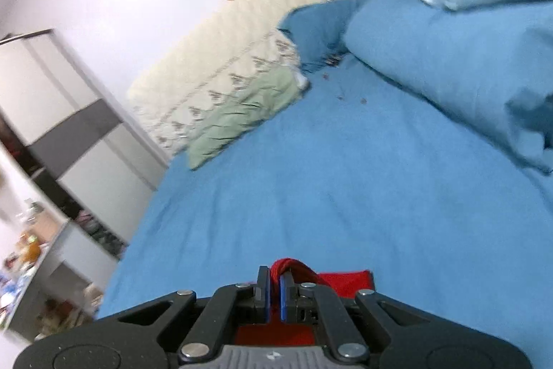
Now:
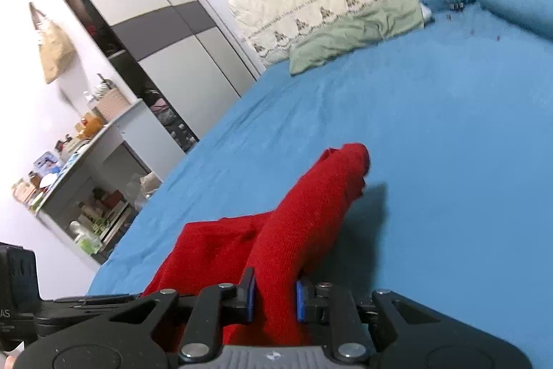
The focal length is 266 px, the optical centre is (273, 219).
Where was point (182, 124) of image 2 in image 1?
[108, 230]
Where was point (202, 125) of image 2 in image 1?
[126, 226]
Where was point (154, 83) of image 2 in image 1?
[77, 196]
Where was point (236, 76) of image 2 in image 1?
[147, 169]
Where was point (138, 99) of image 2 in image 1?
[66, 219]
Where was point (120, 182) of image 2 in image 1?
[67, 292]
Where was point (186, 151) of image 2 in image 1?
[119, 258]
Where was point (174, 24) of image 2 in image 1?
[83, 130]
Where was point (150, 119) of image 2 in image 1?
[81, 236]
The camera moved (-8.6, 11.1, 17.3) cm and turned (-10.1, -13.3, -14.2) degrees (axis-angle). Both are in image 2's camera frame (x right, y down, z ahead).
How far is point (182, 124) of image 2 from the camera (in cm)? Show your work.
Same point in image 1: (108, 230)
Lens distortion: too large to triangulate
Estimated depth ≈ 113.3 cm
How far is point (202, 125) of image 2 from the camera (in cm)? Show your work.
Same point in image 1: (126, 226)
Lens distortion: too large to triangulate
Estimated depth ≈ 122.0 cm
